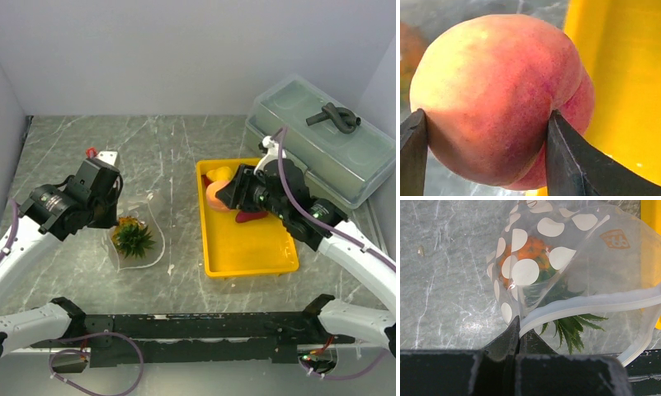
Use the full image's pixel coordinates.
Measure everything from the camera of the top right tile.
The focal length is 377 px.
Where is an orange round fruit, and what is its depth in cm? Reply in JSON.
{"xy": [499, 93], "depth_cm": 12.8}
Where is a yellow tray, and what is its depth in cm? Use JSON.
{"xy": [651, 119], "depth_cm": 33.1}
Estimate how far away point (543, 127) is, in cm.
13.6
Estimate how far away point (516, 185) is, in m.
0.150
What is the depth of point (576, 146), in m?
0.103
